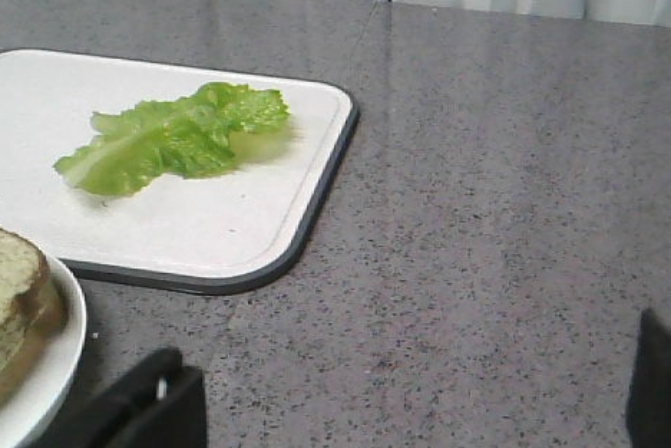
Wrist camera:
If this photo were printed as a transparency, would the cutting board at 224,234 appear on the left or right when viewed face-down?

Right

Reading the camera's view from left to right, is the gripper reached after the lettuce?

Yes

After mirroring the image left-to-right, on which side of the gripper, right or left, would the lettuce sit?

Right

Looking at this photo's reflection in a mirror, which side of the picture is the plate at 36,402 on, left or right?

Right

